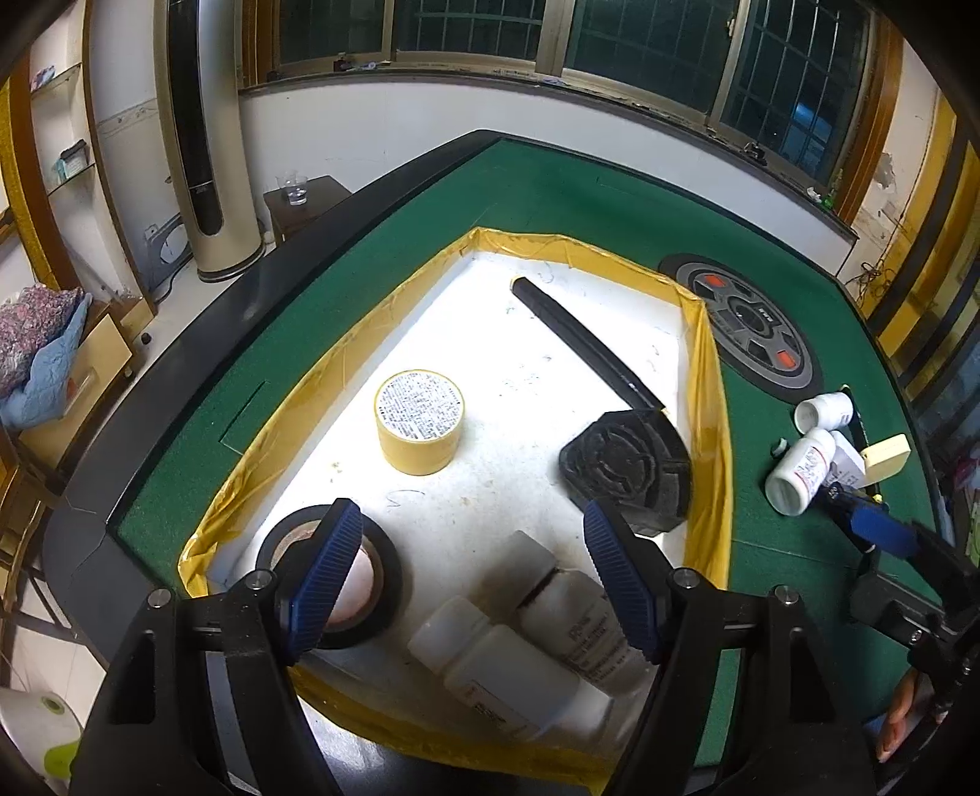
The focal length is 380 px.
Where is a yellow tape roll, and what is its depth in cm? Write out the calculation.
Location: (420, 407)
Endpoints: (419, 370), (419, 474)
Apparent size = 474 - 370 = 104 px
Real size ≈ 4.7 cm
Depth = focal length × real size / apparent size = 380 × 4.7 / 104 = 17.2 cm
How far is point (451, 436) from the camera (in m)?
0.158
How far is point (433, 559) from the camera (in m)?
0.152
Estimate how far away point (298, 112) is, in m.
1.144
